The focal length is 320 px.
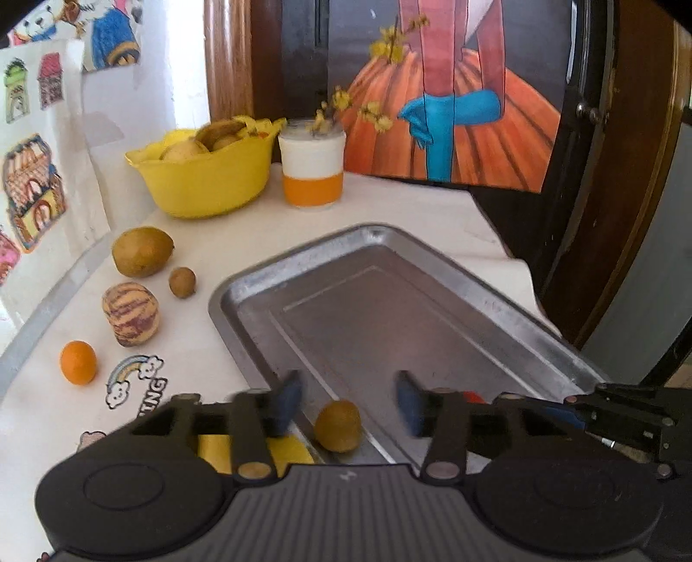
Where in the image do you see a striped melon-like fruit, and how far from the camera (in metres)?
[130, 314], 0.191 metres

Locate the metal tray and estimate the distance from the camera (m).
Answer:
(454,311), 0.249 m

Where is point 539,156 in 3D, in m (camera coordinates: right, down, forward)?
(0.496, -0.371, 0.660)

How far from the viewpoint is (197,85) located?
15.14 inches

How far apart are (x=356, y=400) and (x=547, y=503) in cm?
15.6

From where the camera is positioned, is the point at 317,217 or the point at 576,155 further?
the point at 576,155

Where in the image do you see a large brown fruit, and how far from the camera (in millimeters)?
(142, 252), 255 millimeters

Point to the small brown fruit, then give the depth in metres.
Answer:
(337,425), 0.154 metres

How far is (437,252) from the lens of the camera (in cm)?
28.7

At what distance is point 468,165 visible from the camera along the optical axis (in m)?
0.692

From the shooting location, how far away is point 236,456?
0.063m

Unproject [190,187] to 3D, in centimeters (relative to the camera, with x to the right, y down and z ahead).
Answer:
(-17.6, -12.5, 31.2)

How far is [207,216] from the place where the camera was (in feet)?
1.220

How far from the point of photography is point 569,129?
59.8 centimetres

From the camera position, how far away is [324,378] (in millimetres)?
205

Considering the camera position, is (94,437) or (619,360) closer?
(94,437)

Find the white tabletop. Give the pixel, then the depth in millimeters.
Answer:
(198, 335), 228 millimeters

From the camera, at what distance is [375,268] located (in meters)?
0.292

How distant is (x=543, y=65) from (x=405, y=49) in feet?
1.134

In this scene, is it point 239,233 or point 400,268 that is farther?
point 239,233

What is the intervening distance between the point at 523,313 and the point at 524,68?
67.3cm

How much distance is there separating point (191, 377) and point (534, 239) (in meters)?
0.951
